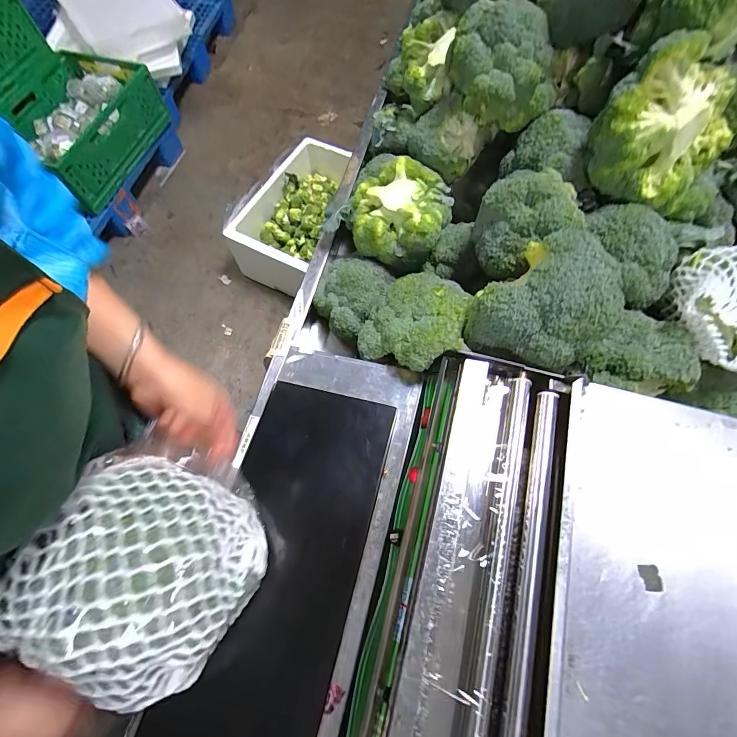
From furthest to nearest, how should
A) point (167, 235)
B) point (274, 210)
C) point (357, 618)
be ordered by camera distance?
point (167, 235) > point (274, 210) > point (357, 618)

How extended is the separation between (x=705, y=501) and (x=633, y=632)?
0.355 feet

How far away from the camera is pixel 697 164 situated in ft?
1.325

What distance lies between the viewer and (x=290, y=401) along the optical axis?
365 millimetres

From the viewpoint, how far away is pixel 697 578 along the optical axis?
0.843 feet

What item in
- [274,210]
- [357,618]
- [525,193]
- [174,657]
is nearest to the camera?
[174,657]

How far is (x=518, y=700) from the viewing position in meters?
0.234

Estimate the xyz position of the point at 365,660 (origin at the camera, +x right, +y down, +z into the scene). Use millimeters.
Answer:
(-2, 207, 272)

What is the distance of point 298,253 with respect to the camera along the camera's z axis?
141.6 cm

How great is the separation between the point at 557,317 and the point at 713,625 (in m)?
0.220

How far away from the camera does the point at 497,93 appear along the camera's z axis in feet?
1.391

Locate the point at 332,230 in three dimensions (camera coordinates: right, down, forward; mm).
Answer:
(-48, -185, 512)

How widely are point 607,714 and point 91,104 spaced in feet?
7.096

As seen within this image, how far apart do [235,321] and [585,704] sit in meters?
1.419

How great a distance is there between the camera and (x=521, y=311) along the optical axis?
29.7cm

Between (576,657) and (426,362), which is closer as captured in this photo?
(576,657)

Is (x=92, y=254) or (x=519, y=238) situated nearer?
(x=92, y=254)

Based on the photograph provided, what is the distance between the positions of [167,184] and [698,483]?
2.042m

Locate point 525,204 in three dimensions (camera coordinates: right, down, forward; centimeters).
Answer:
(15.0, -15.7, 37.0)

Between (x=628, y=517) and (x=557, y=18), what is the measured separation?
0.545 meters

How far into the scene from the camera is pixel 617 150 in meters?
0.374

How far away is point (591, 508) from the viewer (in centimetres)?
27.6

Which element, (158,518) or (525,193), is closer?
(158,518)
